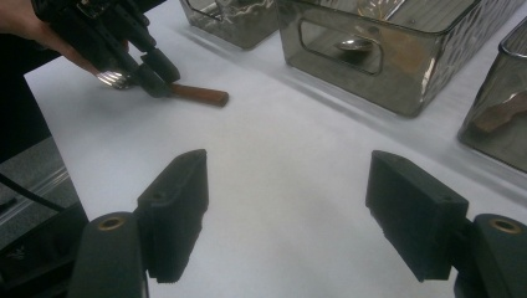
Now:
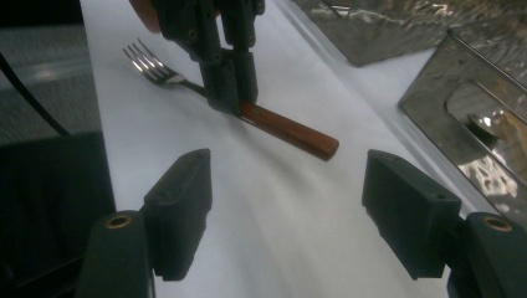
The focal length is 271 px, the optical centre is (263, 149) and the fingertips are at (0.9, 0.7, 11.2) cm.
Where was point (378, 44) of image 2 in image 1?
[255, 25]
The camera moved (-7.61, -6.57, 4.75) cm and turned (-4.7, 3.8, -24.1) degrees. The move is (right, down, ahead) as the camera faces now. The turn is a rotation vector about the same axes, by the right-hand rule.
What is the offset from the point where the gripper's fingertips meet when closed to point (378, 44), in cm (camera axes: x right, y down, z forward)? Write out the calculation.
In image 1: (255, 25)
Lens distortion: small
With the camera's turn undone = (255, 25) rotated by (4.7, -3.8, 24.1) degrees = (295, 2)
Parallax in x = 295 − 378 = -83 px
Pixels from centre = 295 − 263 = 32 px
Depth = (focal length × move right − pixels from centre × move ahead) ÷ parallax = (271 × (-7.61) − 32 × 4.75) ÷ (-83) = (-2062.31 − 152) ÷ (-83) = -2214.31 ÷ (-83) = 26.7 cm
Right of the camera = (x − centre x) × depth ÷ focal length = (378 − 263) × 26.7 ÷ 271 = 11.3 cm
Down from the camera = (y − centre y) × depth ÷ focal length = (44 − 149) × 26.7 ÷ 271 = -10.3 cm
Offset = (right, down, depth) − fingertips = (11.3, -10.3, 26.7) − (0.9, 0.7, 11.2) = (10.4, -11.0, 15.5) cm
Between the fingers? no
